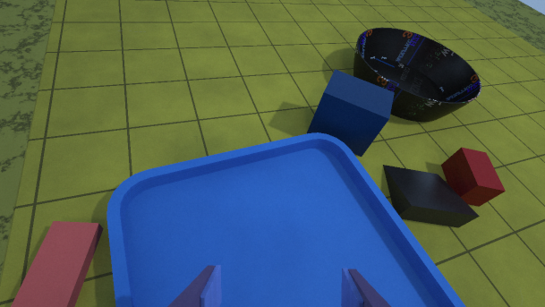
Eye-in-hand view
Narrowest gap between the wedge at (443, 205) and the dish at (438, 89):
6.6 cm
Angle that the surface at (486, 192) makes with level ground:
90°
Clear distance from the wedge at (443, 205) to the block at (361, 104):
2.1 cm
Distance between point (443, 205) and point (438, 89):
20.1 cm
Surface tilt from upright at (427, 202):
68°
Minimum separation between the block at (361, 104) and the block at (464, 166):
7.6 cm
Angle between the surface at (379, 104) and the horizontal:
0°
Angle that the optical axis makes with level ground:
50°
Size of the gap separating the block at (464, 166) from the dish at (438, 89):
4.8 cm
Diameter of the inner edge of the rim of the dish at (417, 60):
14.1 cm
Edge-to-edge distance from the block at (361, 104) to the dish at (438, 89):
3.2 cm
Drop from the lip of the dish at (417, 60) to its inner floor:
3.6 cm
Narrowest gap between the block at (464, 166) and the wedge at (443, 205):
0.6 cm
